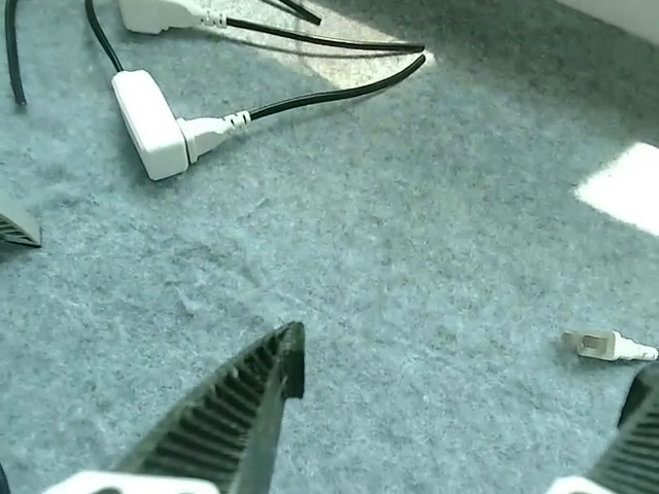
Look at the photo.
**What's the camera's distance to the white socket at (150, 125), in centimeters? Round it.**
22 cm

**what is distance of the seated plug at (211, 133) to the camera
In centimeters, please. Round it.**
24 cm

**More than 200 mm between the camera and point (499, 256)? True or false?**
true

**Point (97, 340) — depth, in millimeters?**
209 mm

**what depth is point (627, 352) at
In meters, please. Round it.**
0.23 m

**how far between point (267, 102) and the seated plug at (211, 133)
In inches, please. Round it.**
2 in

